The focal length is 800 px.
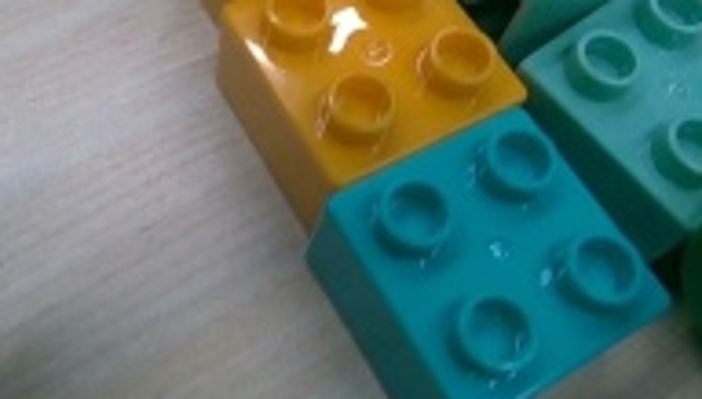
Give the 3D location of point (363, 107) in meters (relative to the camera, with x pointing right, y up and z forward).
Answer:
(0.001, 0.012, 0.103)

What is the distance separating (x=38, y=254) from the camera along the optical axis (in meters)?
0.108

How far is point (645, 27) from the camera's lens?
0.117m

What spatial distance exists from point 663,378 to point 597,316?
0.093 ft

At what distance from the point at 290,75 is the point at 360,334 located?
36 mm

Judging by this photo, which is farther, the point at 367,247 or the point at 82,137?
the point at 82,137

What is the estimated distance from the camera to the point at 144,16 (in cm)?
12.8

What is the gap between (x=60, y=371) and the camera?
102 millimetres

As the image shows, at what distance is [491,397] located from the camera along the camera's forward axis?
3.57 inches

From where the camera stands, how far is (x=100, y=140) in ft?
0.384

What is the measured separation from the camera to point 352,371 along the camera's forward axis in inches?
4.32

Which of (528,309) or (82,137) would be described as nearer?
(528,309)

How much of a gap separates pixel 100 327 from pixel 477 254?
0.166 ft

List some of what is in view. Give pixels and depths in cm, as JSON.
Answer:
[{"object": "teal brick", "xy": [491, 265], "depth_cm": 9.7}]

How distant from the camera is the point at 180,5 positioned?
130mm

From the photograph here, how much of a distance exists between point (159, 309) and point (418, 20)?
5.4 cm

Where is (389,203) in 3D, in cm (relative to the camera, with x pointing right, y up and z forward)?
(0.4, 0.0, 9.5)
